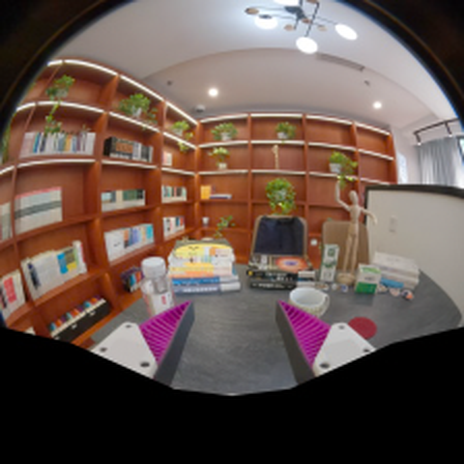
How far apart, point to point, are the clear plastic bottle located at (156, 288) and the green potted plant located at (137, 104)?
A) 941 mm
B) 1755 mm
B
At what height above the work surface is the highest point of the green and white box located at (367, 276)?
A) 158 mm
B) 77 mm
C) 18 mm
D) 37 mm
B
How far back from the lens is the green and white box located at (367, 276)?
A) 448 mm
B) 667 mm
A
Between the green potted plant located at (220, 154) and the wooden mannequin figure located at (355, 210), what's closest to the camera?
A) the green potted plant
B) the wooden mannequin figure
B
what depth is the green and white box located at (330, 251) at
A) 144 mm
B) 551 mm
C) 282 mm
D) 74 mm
B
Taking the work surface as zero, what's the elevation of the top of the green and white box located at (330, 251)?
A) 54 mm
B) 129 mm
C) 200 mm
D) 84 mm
B
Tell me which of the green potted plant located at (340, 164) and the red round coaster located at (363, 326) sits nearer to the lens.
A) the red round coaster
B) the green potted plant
A
